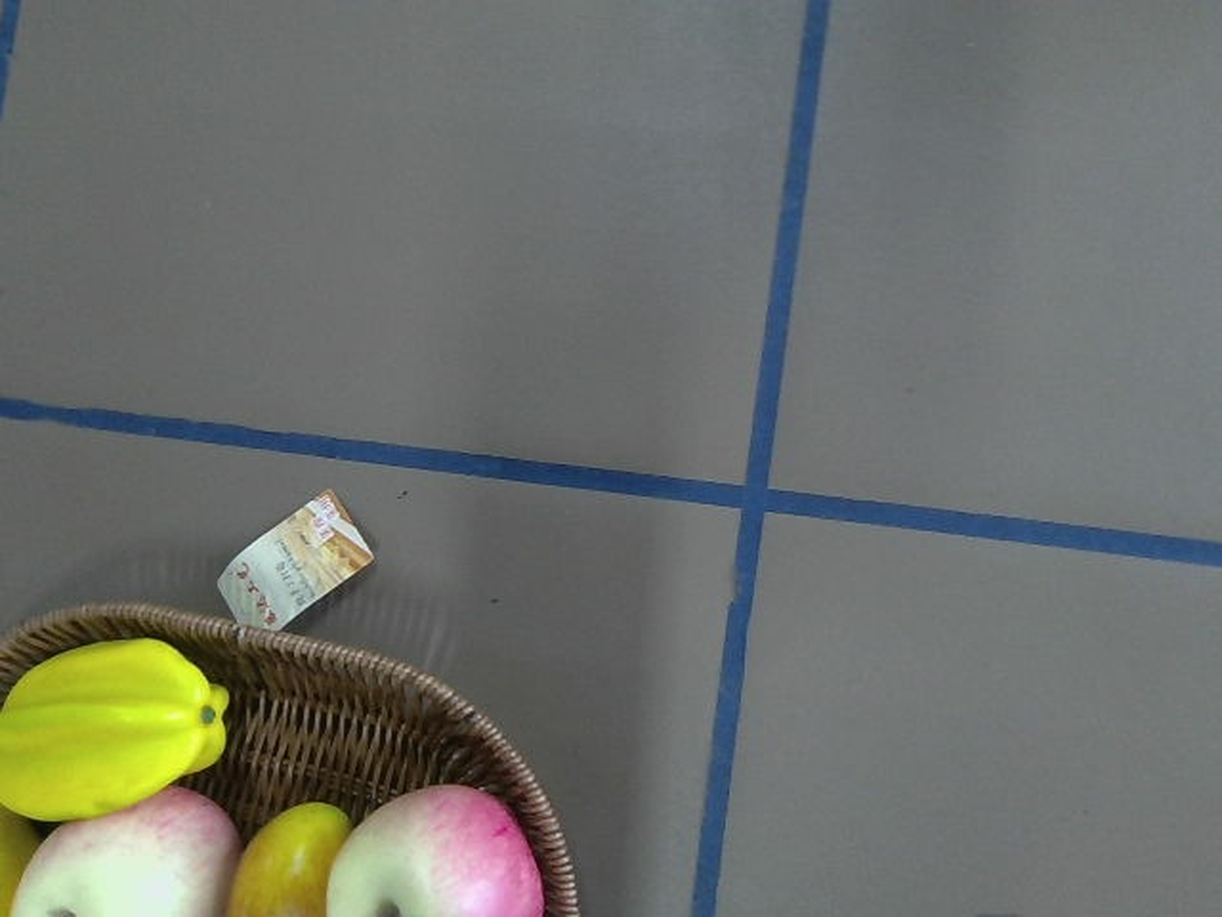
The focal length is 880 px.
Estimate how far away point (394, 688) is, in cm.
36.9
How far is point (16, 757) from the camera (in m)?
0.351
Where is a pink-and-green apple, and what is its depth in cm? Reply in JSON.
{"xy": [443, 851], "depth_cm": 31.8}
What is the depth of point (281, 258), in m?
0.419
